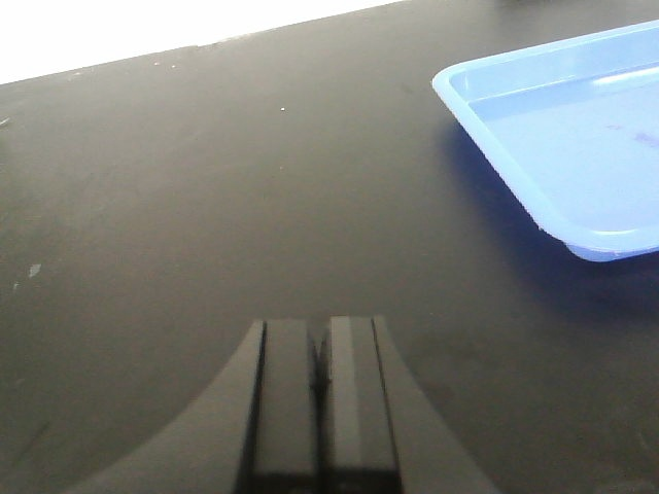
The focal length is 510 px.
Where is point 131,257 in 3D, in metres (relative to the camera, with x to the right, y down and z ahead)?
(-0.133, 0.023, 0.363)

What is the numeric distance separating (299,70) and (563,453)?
495 millimetres

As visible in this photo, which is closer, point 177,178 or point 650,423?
point 650,423

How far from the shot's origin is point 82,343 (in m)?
0.301

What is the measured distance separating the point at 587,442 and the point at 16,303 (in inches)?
13.47

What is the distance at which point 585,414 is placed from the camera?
21.4 centimetres

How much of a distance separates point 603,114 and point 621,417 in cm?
26.3

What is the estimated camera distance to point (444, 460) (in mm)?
69

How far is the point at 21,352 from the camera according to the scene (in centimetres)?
30.5

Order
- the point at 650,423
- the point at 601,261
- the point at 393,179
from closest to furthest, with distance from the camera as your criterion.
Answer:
the point at 650,423 < the point at 601,261 < the point at 393,179

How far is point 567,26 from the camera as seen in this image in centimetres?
56.0

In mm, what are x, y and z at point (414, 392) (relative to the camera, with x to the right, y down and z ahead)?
(16, 28, 86)

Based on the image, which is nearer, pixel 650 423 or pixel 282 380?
pixel 282 380

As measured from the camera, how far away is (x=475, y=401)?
0.227 metres

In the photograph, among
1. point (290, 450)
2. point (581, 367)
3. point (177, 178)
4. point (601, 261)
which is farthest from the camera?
point (177, 178)

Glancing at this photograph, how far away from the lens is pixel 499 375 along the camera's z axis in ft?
0.771

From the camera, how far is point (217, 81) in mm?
616

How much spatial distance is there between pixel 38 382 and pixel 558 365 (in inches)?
10.60

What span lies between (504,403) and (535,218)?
0.331ft

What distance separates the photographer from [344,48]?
626mm

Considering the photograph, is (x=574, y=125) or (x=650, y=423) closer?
(x=650, y=423)

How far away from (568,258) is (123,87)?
0.573m

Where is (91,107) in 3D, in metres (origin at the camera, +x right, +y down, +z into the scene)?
(-0.276, -0.144, 0.623)
